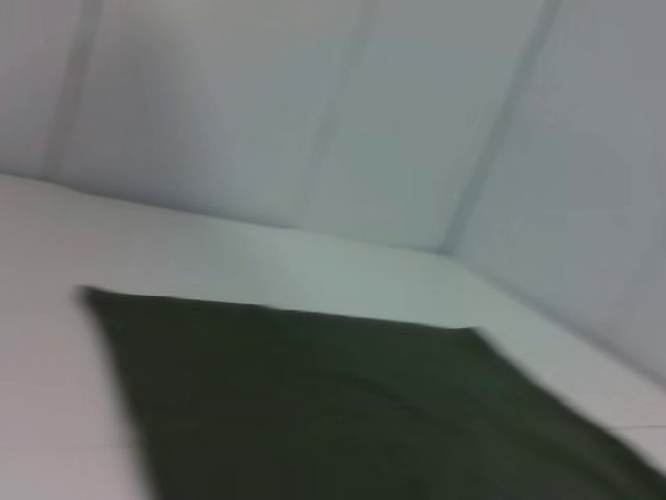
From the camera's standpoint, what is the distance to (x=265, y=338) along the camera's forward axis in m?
0.613

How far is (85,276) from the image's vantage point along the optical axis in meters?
0.626

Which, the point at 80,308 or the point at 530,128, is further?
the point at 530,128

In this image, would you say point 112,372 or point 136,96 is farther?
point 136,96

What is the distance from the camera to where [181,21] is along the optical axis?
87.1cm

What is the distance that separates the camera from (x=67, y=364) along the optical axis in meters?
0.468

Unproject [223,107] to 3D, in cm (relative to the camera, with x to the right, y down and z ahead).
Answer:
(-15.3, -21.7, 94.2)

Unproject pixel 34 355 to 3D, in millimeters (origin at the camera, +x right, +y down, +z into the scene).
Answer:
(-212, 74, 466)

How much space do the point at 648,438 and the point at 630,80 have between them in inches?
25.48

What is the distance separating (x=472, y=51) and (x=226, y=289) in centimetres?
68.9

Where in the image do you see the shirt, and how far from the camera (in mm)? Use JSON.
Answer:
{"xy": [344, 416], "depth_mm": 521}

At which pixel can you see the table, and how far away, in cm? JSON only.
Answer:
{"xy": [260, 260], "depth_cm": 84.6}

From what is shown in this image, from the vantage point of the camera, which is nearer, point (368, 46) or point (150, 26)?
point (150, 26)

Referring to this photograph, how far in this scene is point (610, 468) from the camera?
58.4 centimetres

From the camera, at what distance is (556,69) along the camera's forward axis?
1203mm

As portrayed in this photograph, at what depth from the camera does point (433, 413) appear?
22.76 inches

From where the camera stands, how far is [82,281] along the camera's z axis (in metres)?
0.613

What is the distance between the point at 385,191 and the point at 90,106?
52.5cm

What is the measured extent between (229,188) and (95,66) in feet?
0.847
